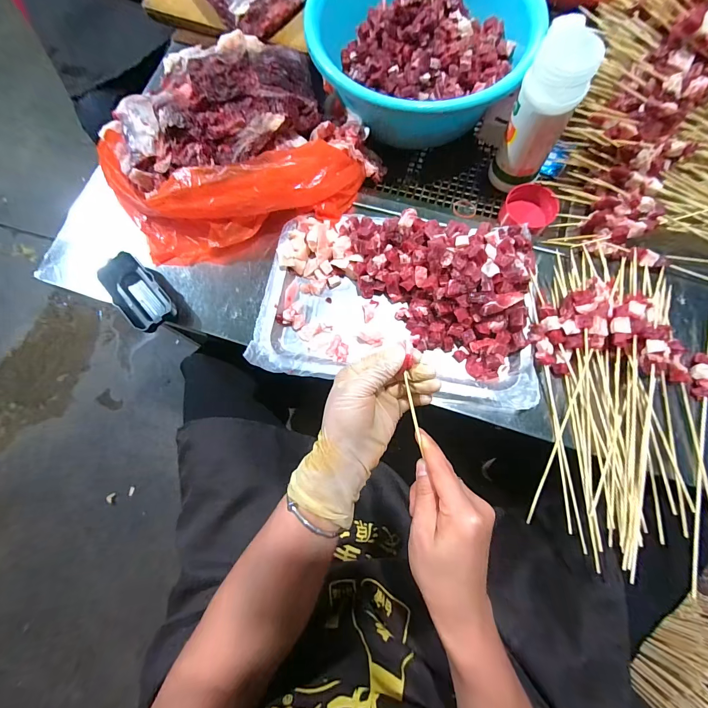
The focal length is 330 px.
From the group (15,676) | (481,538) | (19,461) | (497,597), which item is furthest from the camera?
(19,461)

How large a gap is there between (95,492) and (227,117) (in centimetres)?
96.8

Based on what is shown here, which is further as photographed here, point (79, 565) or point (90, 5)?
point (79, 565)

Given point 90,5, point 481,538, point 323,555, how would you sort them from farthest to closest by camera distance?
point 90,5 → point 323,555 → point 481,538

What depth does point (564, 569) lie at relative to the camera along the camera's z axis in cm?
38.2

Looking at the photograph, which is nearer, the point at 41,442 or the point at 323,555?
the point at 323,555

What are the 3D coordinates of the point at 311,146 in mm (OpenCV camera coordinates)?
(-50, -242, 391)

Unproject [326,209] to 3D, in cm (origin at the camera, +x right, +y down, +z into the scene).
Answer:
(-3.5, -18.0, 41.6)

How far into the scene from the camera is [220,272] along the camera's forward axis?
0.434 m

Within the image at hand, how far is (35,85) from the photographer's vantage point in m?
1.309

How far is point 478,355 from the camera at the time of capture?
0.379 metres

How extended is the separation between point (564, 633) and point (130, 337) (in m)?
1.134

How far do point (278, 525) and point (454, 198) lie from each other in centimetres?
45.7

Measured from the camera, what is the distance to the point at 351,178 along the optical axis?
1.402 feet

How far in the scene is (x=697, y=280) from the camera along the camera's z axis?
0.404 m

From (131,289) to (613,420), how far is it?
0.583 metres

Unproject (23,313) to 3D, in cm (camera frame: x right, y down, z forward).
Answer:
(-108.9, -13.4, 110.4)

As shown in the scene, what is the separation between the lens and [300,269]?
41.7 centimetres

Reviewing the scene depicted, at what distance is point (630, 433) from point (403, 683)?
0.324m

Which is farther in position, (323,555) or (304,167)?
(304,167)

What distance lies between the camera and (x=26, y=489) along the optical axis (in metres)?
0.897

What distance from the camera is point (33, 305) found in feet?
3.678

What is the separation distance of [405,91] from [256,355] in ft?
1.281
